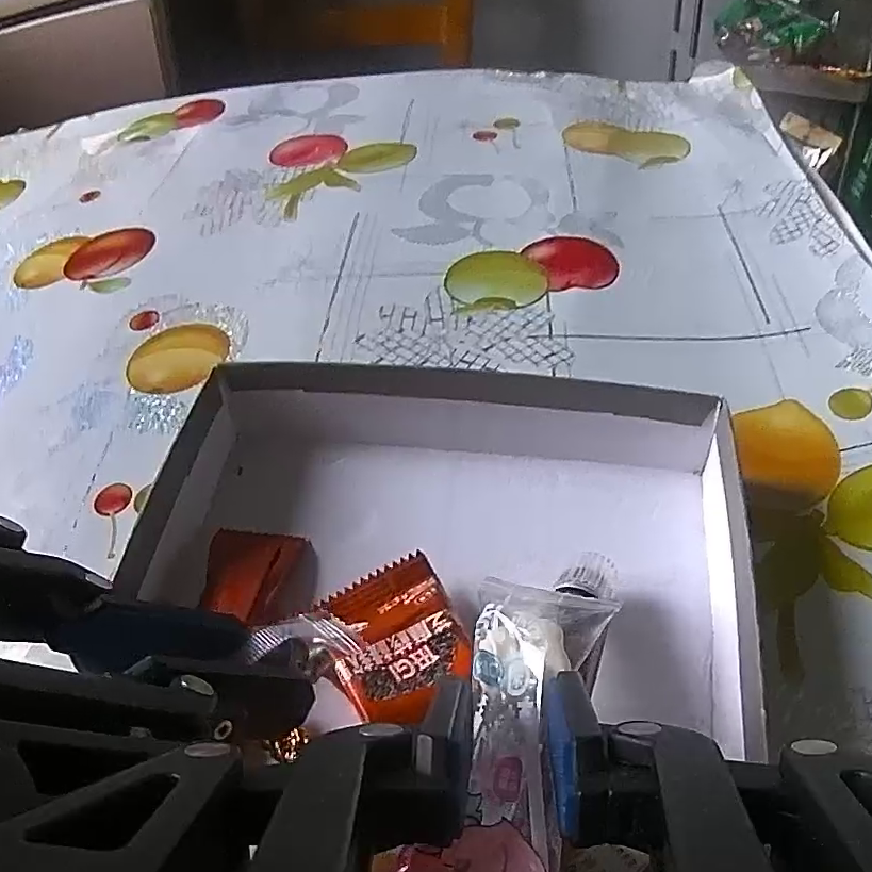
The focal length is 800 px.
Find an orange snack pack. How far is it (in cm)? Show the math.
Pixel: (398, 611)
Edge pixels: (335, 679), (453, 616)
Size in pixels = √((453 − 335)² + (679 − 616)²) = 134 px
Actual size ≈ 4.1 cm
Distance = focal length × actual size / size in pixels = 800 × 4.1 / 134 = 24.5 cm
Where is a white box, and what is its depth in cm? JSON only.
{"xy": [505, 477], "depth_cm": 30.4}
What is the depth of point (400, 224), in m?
0.436
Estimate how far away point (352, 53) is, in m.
1.223
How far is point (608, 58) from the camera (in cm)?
132.6
